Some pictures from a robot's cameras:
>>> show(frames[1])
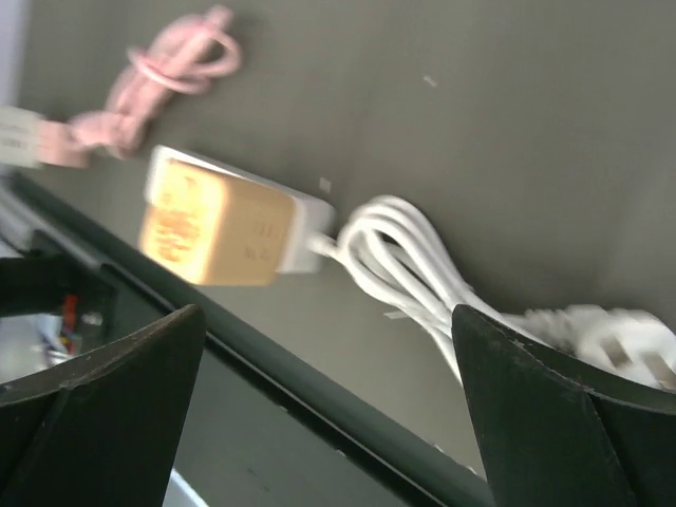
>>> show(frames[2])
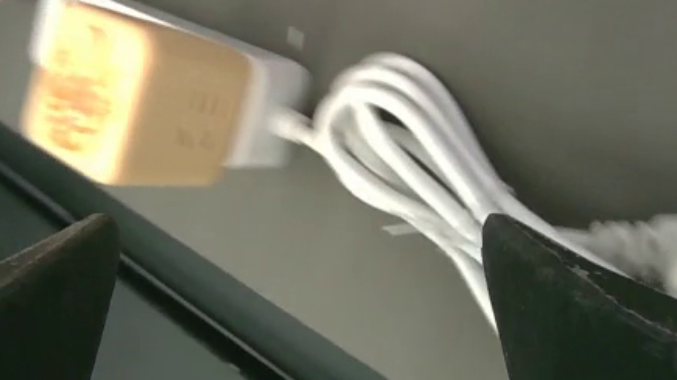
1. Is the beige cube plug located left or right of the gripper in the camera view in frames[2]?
left
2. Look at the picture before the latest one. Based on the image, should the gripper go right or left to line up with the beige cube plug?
left
